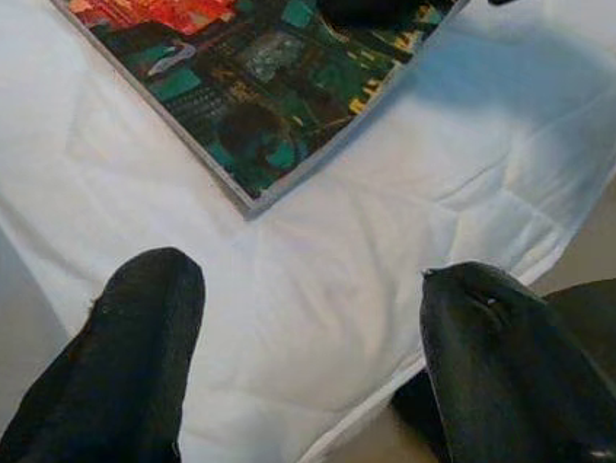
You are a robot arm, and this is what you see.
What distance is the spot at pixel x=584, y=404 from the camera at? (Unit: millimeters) 67 millimetres
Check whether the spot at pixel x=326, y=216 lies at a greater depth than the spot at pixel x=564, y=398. yes
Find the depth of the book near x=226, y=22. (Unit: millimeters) 313 millimetres
